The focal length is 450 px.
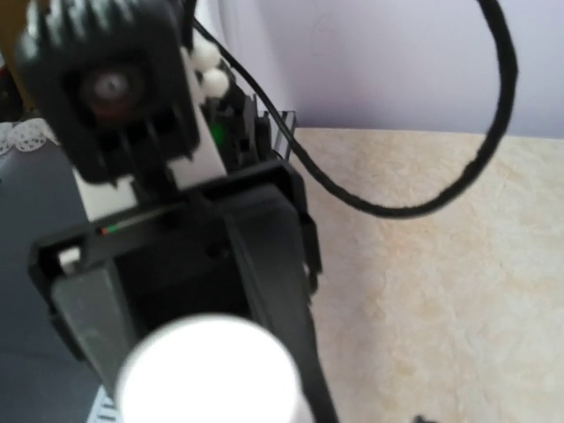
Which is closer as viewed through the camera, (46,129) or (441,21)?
(441,21)

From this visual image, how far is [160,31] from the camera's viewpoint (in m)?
0.088

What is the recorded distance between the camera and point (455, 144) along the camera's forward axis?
2.043ft

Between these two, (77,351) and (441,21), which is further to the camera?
(441,21)

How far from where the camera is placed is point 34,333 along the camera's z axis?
0.433 m

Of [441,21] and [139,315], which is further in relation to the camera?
[441,21]

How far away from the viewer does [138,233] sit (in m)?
0.139

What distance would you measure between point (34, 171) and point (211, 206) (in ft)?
2.017

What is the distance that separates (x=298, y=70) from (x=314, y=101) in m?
0.058

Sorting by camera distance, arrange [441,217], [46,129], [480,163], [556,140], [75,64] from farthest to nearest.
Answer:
[46,129] → [556,140] → [441,217] → [480,163] → [75,64]

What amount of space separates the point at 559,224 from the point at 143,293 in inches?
20.50

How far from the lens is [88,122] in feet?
0.329

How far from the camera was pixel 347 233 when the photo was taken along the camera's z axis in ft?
1.680

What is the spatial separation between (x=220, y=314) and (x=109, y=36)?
0.108m

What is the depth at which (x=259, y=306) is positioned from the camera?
12.1cm

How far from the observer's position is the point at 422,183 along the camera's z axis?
564mm

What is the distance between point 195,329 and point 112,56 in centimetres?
5.8

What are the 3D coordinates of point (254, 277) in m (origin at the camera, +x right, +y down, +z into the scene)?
(-0.007, 0.018, 0.124)

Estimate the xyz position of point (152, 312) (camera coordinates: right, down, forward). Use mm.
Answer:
(-43, 34, 150)

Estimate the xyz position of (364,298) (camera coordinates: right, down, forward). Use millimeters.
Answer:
(87, 87, 444)

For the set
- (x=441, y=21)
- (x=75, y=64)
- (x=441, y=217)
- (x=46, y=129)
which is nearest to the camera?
(x=75, y=64)

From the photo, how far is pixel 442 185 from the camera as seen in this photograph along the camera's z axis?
0.560m

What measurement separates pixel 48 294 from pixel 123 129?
70 mm
